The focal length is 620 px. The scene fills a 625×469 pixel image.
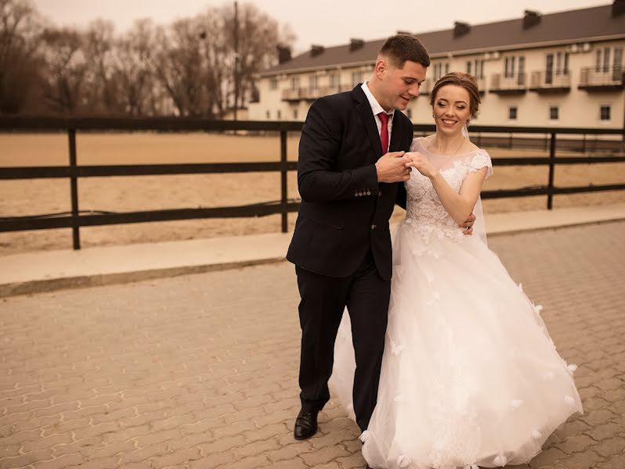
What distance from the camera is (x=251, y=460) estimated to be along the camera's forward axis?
2.92m

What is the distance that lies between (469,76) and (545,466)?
1.92m

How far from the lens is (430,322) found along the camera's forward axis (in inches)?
113

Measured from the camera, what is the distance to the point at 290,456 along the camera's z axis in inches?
117

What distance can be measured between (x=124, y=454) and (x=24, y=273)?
11.6ft

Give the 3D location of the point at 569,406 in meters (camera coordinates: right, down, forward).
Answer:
(1.26, 0.84, 2.99)

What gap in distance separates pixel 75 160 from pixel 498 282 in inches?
215

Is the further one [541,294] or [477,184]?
[541,294]

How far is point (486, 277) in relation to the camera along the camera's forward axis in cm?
303

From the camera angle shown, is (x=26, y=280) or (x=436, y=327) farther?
(x=26, y=280)

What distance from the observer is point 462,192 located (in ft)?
9.74

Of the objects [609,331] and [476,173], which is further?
[609,331]

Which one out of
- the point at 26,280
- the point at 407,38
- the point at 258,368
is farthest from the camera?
the point at 26,280

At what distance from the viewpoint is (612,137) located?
36.7 m

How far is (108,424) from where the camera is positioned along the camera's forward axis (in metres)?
3.27

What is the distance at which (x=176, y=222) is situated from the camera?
9.73m

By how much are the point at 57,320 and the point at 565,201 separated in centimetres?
1149

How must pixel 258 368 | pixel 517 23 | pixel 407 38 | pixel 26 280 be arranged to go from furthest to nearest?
pixel 517 23 > pixel 26 280 > pixel 258 368 > pixel 407 38

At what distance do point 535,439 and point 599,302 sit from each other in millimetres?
3221

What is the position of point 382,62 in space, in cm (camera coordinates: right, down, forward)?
(31, -75, 268)

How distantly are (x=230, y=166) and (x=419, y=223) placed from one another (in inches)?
195

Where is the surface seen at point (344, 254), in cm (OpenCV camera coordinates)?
(14, 9, 281)

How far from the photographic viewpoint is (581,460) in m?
2.90
